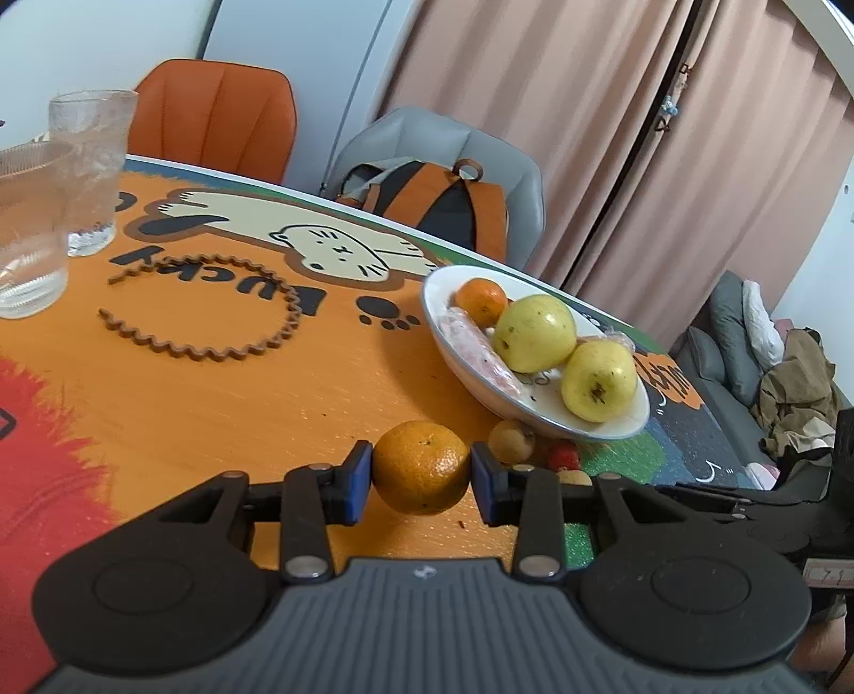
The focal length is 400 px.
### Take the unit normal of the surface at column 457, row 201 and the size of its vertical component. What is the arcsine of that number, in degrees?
54

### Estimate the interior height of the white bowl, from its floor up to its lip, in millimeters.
33

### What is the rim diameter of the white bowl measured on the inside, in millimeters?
192

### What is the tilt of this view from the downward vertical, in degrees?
58

